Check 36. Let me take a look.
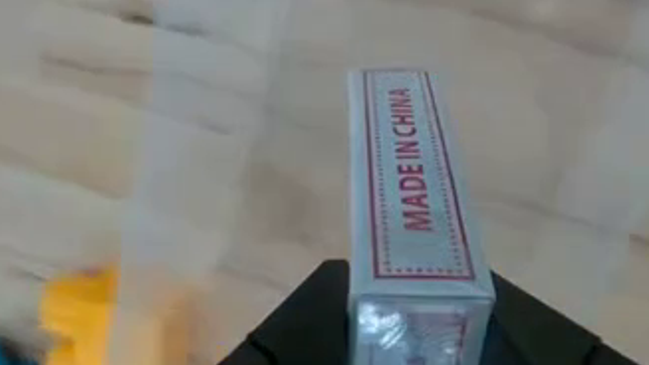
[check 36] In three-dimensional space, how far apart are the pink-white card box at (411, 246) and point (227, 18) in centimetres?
18.0 cm
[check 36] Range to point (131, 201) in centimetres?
28.5 cm
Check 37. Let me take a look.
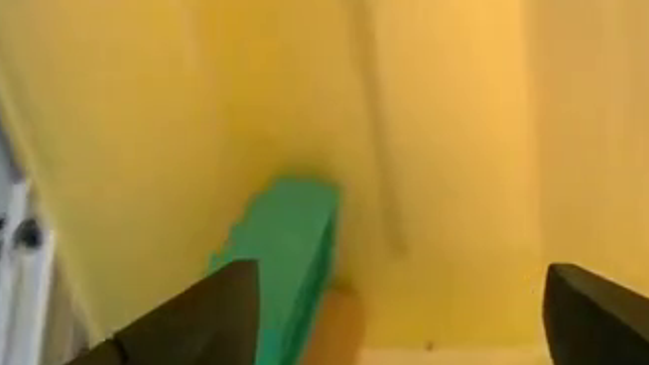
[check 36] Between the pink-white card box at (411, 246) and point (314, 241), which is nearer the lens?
The pink-white card box at (411, 246)
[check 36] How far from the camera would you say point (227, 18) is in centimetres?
24.6 cm
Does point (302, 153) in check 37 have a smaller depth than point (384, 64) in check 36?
Yes
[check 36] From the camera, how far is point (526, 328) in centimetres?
7.8 cm
